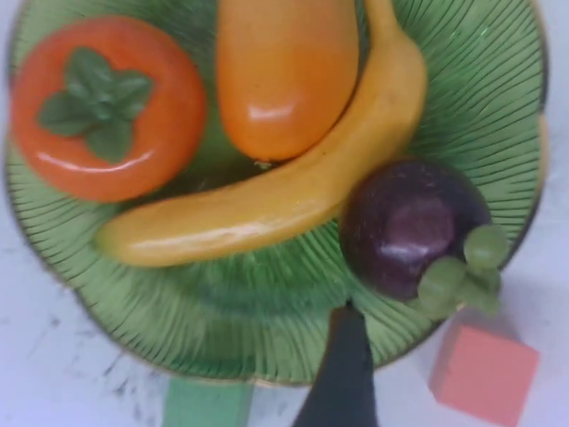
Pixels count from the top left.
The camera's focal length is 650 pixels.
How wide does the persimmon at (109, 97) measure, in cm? 8.7 centimeters.
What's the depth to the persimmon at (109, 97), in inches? 11.5 inches.
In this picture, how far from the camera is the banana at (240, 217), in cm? 29.8 centimeters.
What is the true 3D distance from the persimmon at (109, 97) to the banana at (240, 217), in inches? 3.1 inches.
